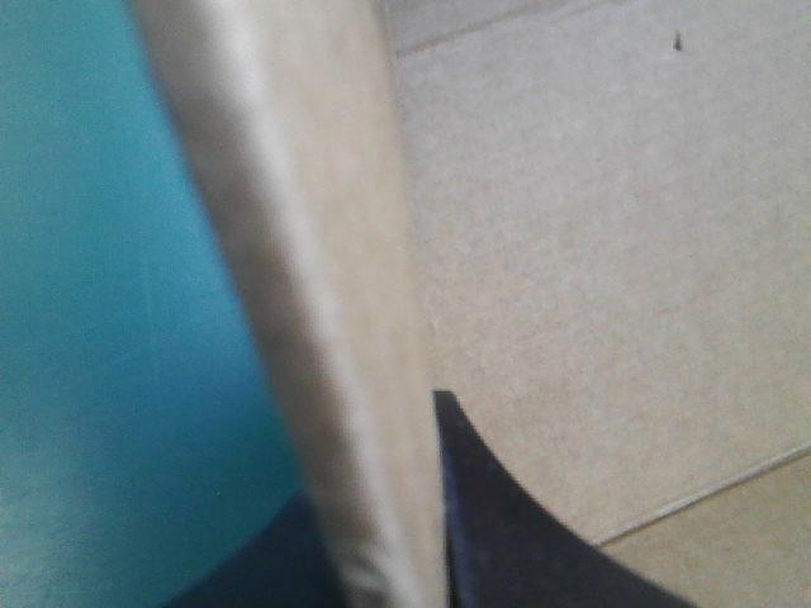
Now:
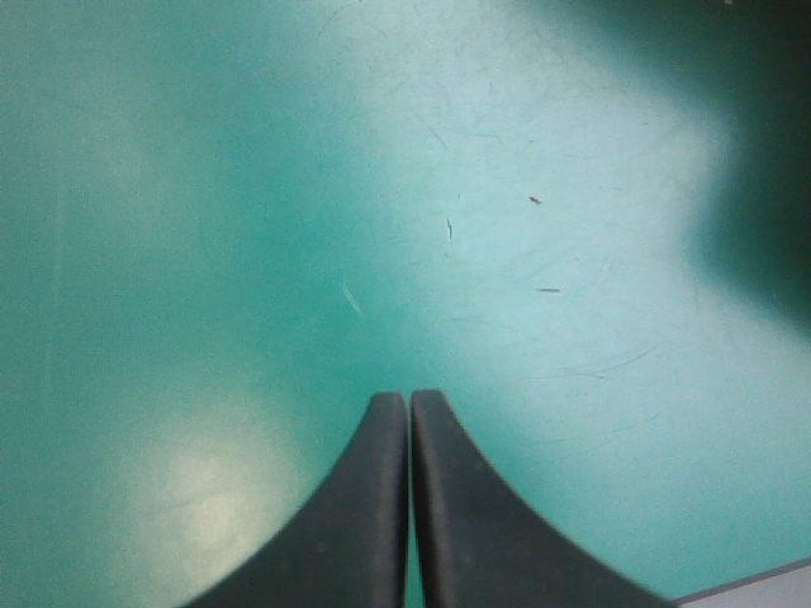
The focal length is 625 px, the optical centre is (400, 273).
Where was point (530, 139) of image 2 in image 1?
out of view
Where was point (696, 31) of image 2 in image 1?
out of view
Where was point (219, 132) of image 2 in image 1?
out of view
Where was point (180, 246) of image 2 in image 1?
out of view
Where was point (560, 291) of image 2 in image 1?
out of view
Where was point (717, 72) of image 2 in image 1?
out of view
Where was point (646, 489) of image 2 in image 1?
out of view
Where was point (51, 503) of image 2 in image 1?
out of view
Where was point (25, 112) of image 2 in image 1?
out of view
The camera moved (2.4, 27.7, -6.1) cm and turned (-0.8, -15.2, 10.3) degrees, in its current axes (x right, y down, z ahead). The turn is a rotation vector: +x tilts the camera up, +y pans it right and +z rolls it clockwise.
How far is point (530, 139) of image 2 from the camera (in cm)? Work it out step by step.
Match in image 1: out of view, so can't triangulate
Depth by eye ≈ 28.2 cm
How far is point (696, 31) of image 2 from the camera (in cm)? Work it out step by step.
Match in image 1: out of view, so can't triangulate
Depth by eye ≈ 28.1 cm
